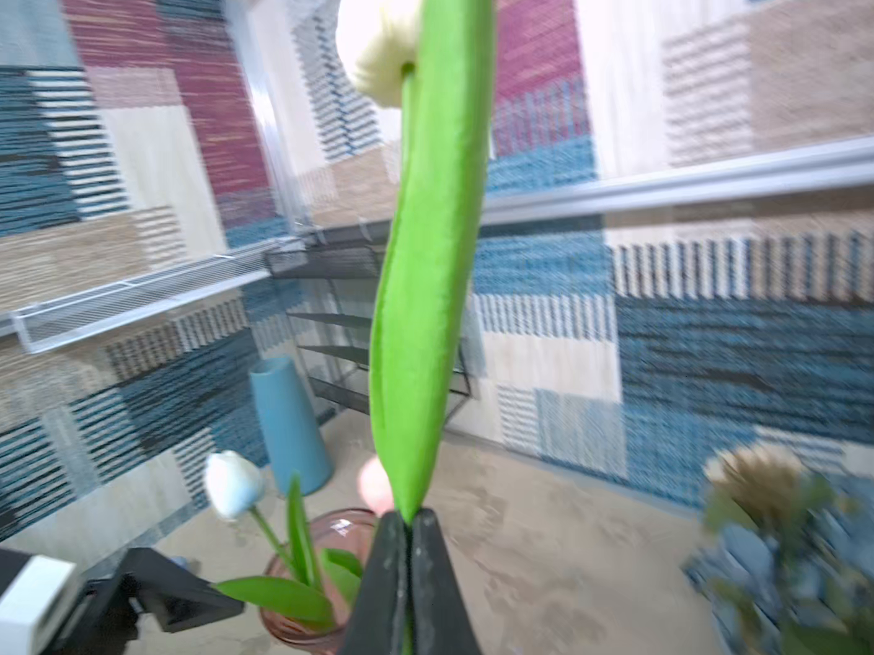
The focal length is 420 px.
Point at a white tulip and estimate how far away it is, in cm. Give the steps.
Position in the image: (234, 484)
Edge pixels: (218, 453), (247, 510)
Size in the image = sqrt((247 - 218)**2 + (510 - 453)**2) = 64 px
Physical size ~ 4.1 cm
Depth = focal length * physical size / size in the image = 420 * 4.1 / 64 = 26.9 cm
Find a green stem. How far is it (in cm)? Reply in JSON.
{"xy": [296, 577], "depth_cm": 30.0}
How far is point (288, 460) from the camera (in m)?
0.70
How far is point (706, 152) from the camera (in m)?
0.42
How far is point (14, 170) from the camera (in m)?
0.62
